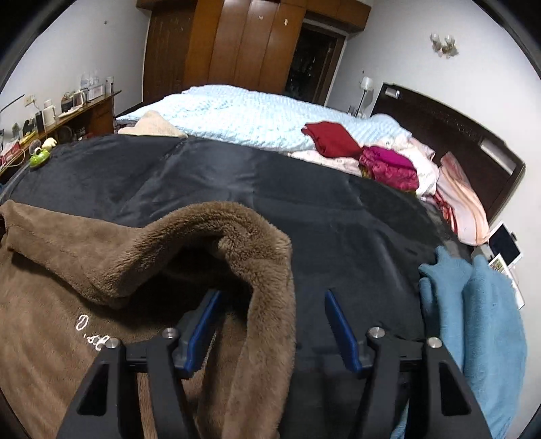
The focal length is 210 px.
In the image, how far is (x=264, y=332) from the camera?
0.284 feet

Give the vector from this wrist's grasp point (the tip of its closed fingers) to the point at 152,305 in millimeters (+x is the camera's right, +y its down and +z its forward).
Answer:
(-92, 14, 0)

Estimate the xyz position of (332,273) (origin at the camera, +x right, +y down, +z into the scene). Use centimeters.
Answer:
(5.9, 3.6, 20.0)

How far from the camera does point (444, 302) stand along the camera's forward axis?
0.494 ft

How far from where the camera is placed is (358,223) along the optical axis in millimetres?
267

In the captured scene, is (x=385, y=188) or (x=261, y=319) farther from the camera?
(x=385, y=188)

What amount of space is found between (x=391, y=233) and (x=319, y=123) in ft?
3.102

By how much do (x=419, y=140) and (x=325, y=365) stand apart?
1.847m

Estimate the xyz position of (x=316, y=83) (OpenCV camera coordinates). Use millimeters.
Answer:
(821, -2967, 3144)

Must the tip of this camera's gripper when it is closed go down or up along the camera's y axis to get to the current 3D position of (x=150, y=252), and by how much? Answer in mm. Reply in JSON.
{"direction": "up", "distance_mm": 27}

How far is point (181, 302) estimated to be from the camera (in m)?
0.137

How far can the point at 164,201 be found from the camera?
0.222 metres

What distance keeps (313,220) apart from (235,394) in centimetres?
20.9

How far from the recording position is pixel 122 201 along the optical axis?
0.207 m

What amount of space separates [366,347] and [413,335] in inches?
6.13

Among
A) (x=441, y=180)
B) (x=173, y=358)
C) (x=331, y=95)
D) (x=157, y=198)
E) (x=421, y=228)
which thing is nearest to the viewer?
(x=173, y=358)

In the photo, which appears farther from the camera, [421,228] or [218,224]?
[421,228]

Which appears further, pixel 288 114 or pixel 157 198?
pixel 288 114

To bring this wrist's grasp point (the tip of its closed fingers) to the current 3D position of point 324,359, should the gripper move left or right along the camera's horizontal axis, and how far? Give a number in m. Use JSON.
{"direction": "right", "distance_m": 0.038}

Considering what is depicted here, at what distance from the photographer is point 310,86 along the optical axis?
335.2 centimetres

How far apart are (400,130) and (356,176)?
1.292 metres

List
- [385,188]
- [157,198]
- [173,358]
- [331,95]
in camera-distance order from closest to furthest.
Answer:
[173,358]
[157,198]
[385,188]
[331,95]

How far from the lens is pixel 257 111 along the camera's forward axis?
1.026m

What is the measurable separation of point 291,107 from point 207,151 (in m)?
1.214

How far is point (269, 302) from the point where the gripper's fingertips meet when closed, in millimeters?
37

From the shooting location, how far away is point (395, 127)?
121.0 cm

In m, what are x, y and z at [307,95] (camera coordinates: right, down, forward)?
(0.680, -2.911, 3.517)
